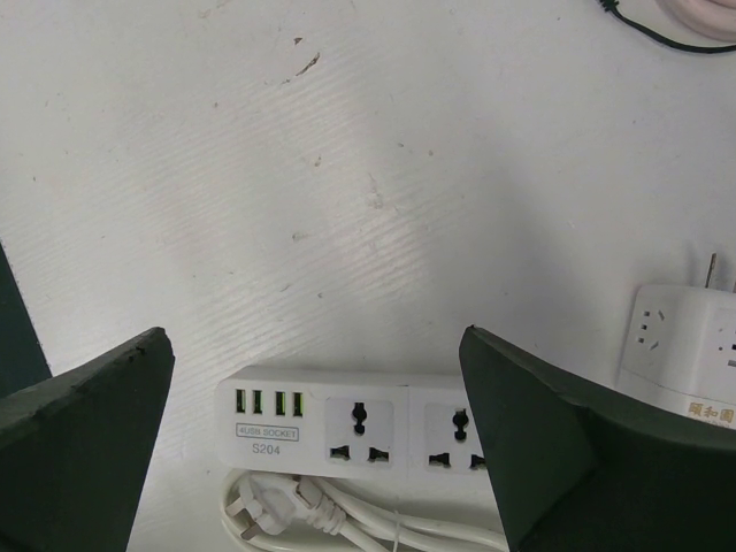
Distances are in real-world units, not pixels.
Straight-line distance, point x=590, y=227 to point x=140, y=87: 270 mm.
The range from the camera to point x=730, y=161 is 255 mm.
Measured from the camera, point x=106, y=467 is 99 mm away.
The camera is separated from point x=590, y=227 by 262 mm.
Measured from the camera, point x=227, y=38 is 284 mm away.
